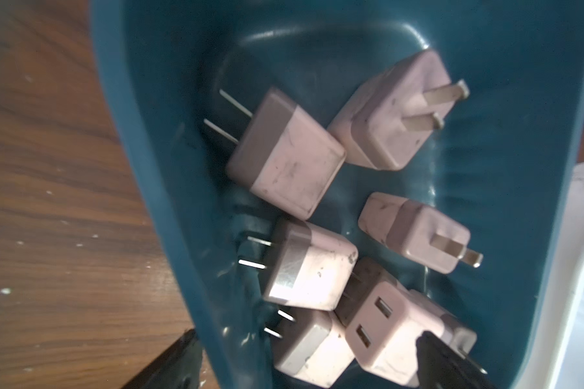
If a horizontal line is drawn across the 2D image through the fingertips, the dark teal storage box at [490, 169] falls above it.
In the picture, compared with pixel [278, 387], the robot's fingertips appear higher.
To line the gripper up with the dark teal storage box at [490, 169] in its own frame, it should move 106 millimetres right and 47 millimetres up.
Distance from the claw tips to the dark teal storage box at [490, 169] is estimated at 129 millimetres.
